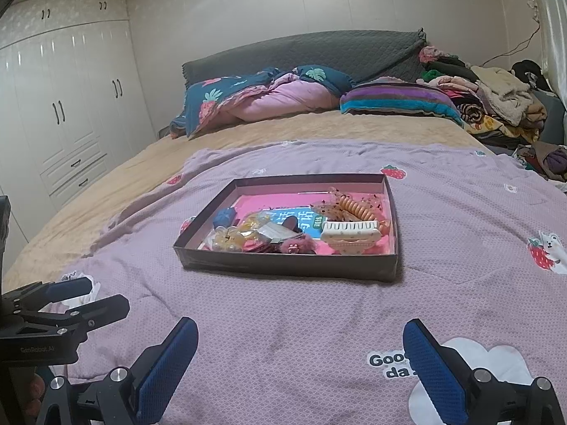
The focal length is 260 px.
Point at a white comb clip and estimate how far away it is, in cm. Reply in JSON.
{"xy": [347, 237], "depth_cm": 30.8}
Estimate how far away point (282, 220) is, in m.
0.41
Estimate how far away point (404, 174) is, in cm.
48.6
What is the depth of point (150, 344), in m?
0.25
